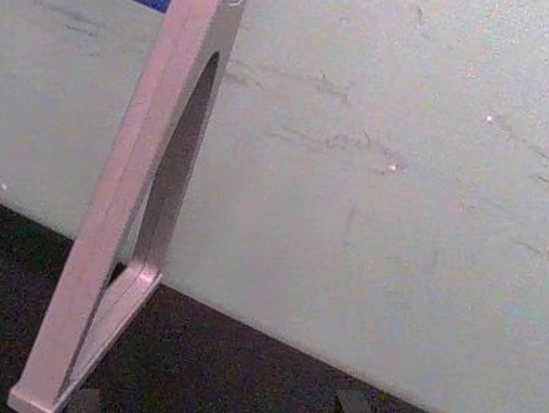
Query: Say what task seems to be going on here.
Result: The camera seems to be looking closely at a hollow, frame-like object by a scuffed pale surface, but the exact task isn't clear.
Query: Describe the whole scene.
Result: A slanted, pinkish-grey frame with an open middle stands out on the left. Behind it is a pale grey surface with dark scuffs and a few bright specks, and a black area runs along the bottom. A bit of blue shows at the top edge.
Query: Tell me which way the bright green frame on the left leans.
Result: It leans right toward the top, but it's pinkish-grey, not green.
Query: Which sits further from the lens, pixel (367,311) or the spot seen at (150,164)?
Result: pixel (367,311)
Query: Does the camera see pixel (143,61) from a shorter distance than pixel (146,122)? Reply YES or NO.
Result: NO
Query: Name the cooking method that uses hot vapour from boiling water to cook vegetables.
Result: Steaming
